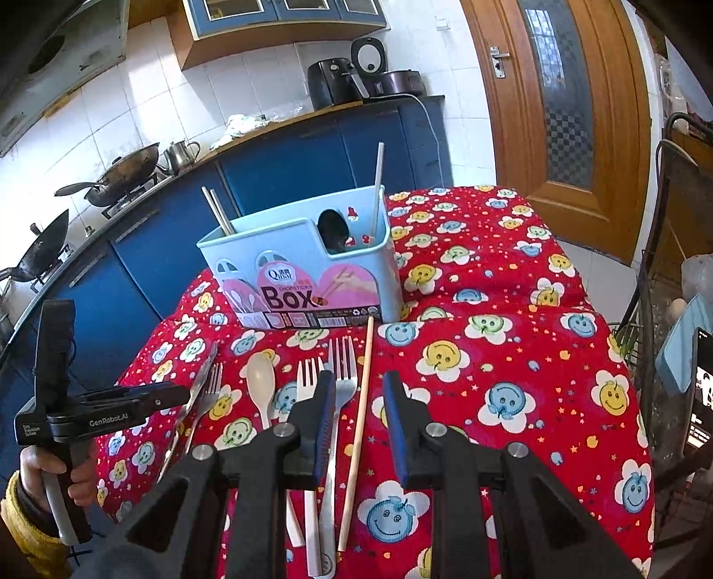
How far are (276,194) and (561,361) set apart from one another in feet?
2.837

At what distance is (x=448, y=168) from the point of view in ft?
4.545

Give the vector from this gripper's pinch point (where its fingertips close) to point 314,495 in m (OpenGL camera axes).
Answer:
(-0.027, -0.078, -0.009)

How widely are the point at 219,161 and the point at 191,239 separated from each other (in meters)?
0.239

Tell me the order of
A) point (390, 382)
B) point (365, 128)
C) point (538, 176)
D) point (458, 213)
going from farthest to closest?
point (538, 176), point (365, 128), point (458, 213), point (390, 382)

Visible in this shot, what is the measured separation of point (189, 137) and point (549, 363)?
138.6 centimetres

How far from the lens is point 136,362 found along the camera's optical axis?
30.4cm

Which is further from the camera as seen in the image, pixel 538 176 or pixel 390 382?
pixel 538 176

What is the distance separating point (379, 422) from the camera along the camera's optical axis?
0.174 metres

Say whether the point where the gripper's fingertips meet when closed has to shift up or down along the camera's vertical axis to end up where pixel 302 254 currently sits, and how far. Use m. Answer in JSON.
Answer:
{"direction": "up", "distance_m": 0.081}

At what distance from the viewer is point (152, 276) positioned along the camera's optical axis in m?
0.610

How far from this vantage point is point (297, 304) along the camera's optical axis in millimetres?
252

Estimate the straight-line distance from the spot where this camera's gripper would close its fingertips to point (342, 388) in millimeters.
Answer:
75

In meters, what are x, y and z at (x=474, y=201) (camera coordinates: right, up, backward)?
(0.189, 0.173, -0.387)

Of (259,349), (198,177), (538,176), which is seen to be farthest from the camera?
(538,176)

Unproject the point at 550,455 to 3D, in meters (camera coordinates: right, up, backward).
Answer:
(0.116, -0.088, -0.117)

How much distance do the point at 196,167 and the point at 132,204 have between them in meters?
0.207

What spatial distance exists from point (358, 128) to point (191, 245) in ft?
2.458

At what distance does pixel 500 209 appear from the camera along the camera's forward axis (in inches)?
13.94

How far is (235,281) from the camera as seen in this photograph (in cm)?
25.1

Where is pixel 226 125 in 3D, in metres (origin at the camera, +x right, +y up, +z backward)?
(-0.613, 0.860, -0.954)

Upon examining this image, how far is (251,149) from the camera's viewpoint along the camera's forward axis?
676 millimetres

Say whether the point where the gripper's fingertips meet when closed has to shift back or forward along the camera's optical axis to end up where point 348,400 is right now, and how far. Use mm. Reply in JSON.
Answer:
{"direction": "forward", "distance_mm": 62}

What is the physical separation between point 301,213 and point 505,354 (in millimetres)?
224

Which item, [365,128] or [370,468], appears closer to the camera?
[370,468]

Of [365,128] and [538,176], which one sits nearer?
[365,128]

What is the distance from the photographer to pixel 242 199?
0.727 m
